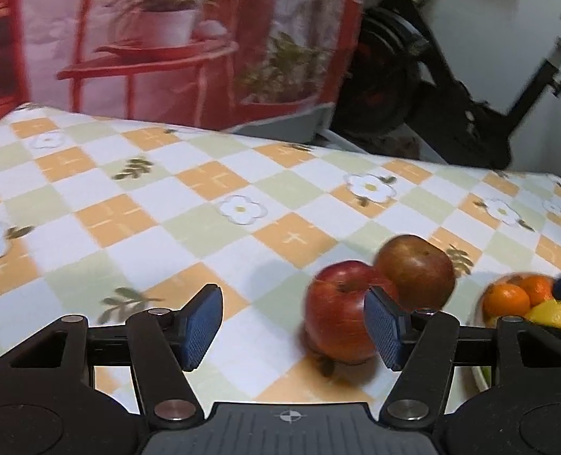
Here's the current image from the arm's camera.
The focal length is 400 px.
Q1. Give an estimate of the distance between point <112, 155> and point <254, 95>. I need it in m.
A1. 0.740

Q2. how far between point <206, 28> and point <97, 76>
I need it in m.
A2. 0.280

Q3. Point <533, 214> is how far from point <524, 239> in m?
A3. 0.080

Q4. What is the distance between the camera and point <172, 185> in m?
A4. 0.372

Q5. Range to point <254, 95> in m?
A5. 1.064

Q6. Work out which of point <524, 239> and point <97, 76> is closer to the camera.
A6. point <524, 239>

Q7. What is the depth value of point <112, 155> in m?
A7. 0.393

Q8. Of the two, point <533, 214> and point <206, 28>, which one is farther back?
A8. point <206, 28>

